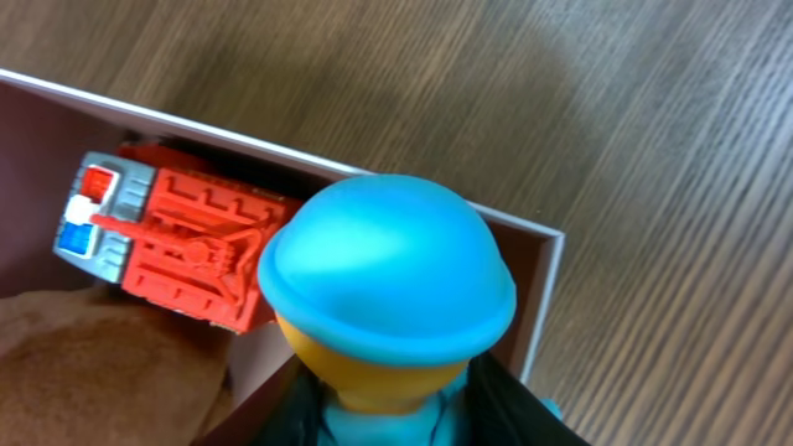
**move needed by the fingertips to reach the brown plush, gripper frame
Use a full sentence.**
The displacement from the fingertips to the brown plush in the end-effector frame is 3.8 inches left, 1.2 inches down and 1.2 inches forward.

